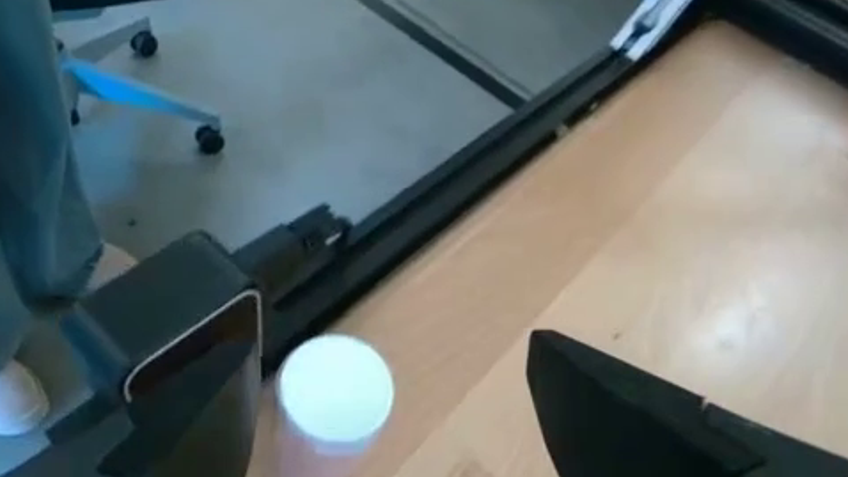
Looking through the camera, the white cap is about 13.2 cm away.
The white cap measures 2.6 cm across.
